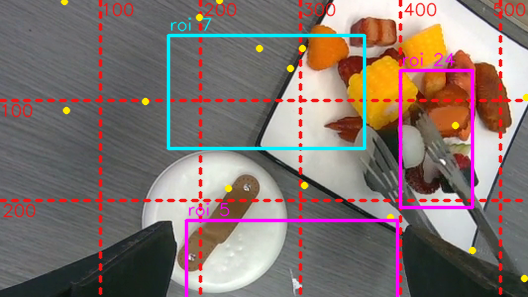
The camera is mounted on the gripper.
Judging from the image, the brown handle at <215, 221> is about 8.3 cm long.
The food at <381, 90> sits 27.9 cm from the camera.
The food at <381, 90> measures 4.5 cm across.
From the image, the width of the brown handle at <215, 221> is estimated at 1.8 cm.
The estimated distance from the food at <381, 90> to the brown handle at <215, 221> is 15.0 cm.
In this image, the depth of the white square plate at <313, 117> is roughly 31.2 cm.
